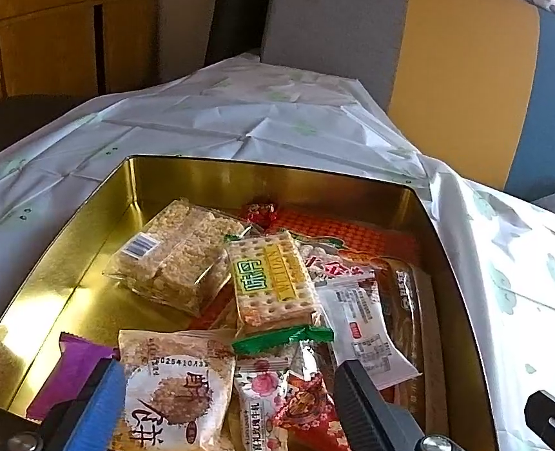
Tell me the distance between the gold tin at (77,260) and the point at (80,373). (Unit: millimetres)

Around 113 millimetres.

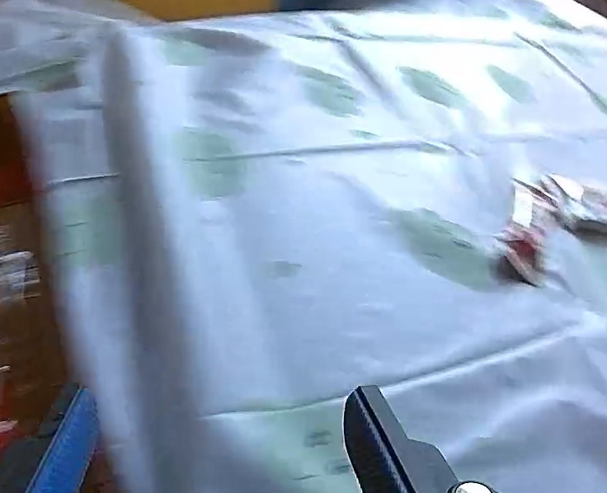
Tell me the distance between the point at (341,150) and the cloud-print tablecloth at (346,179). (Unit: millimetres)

Around 30 millimetres.

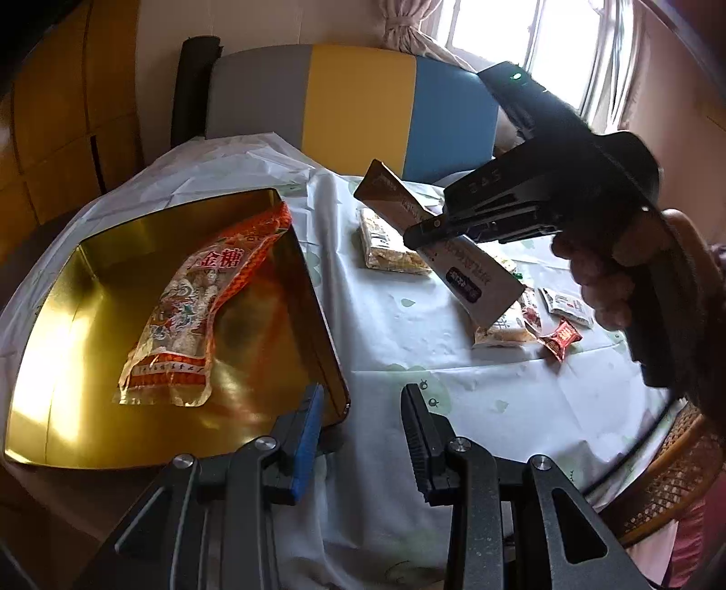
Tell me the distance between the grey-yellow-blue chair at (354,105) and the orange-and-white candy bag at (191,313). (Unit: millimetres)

Around 913 millimetres.

